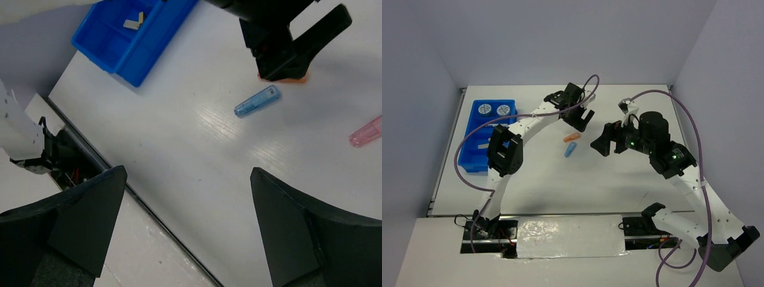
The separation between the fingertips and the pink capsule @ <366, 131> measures 32 centimeters.
